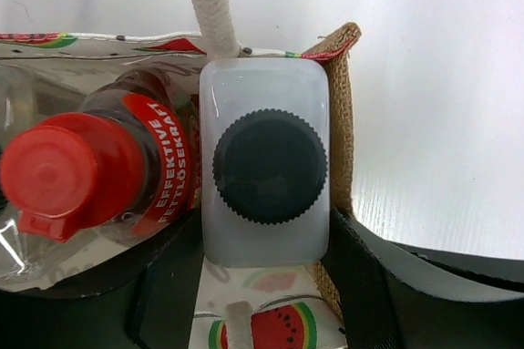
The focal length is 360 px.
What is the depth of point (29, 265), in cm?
11.8
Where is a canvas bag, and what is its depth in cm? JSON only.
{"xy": [342, 134], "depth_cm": 13.3}
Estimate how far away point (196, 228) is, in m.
0.13
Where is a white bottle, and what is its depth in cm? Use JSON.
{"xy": [262, 166], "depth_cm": 10.4}
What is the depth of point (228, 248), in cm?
12.0
